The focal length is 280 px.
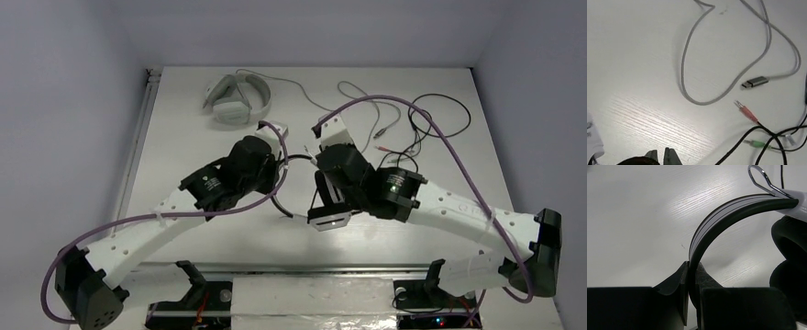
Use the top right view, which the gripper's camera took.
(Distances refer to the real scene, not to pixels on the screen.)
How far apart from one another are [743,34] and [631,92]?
23.5cm

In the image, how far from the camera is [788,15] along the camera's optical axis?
58.3 cm

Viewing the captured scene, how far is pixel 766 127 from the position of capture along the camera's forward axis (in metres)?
0.472

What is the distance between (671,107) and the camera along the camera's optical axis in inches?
16.40

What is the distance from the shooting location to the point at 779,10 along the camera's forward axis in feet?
1.892

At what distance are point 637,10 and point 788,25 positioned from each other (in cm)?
29.6

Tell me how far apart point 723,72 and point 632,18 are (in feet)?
0.552

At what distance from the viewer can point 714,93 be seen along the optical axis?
45.5cm

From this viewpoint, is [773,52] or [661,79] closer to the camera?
[661,79]

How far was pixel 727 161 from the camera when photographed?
425 millimetres

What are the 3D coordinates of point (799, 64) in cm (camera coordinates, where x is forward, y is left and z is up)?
(54.8, -18.9, 3.0)

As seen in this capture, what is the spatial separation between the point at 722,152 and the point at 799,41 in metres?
0.282

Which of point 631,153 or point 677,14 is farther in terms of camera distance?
point 677,14

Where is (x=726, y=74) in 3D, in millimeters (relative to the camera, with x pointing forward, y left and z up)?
(477, -47, 12)

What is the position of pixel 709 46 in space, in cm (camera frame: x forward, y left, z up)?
(48.1, -2.0, 5.8)

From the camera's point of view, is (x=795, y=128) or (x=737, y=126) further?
(x=795, y=128)

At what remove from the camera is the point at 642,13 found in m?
0.448

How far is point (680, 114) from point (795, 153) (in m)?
0.215

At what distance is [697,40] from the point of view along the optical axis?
18.69 inches

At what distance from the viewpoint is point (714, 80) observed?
46.2 cm

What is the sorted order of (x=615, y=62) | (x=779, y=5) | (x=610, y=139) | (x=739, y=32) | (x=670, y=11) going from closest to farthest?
1. (x=610, y=139)
2. (x=615, y=62)
3. (x=670, y=11)
4. (x=739, y=32)
5. (x=779, y=5)

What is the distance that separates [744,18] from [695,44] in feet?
0.394

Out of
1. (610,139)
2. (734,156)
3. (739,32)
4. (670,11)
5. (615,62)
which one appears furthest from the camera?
(739,32)
